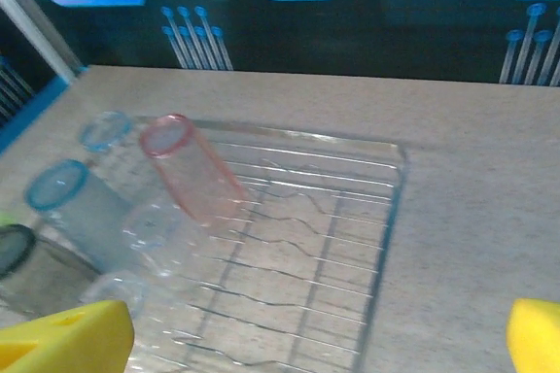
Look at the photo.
<question>Taking the top-left corner as the origin, which would have the maximum y pixel coordinate, the pink cup at [195, 175] or the grey cup at [19, 266]?
A) the grey cup B) the pink cup</question>
<answer>A)</answer>
<question>Pulling the grey cup at [19, 266] to centre it in the picture: is the leading edge its left or right side?
A) left B) right</question>
<answer>B)</answer>
<question>Does a tool sliding straight from the grey cup at [19, 266] to the pink cup at [195, 175] move toward the image's left edge?
A) yes B) no</question>
<answer>B)</answer>
<question>Picture this frame reflected across its horizontal center line. On which side of the pale blue cup at [83, 208], right or left, does the pink cup at [195, 175] land?
A) right B) left</question>
<answer>A)</answer>
